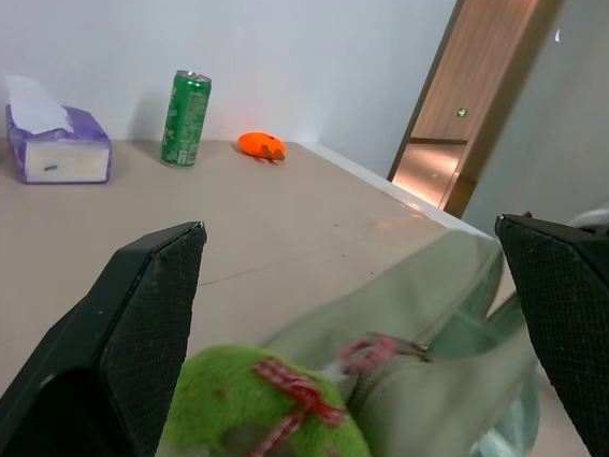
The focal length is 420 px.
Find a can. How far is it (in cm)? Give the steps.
Pixel: (191, 87)
Opposite edges: (176, 166), (194, 72)
Apparent size = sqrt((194 - 176)^2 + (166 - 72)^2) = 96 px
True size: about 14.1 cm
Depth = focal length * true size / apparent size = 420 * 14.1 / 96 = 61.7 cm
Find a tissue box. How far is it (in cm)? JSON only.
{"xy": [58, 156], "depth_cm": 48.3}
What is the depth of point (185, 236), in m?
0.092
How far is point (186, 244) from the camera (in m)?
0.092
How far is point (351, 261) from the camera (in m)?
0.549
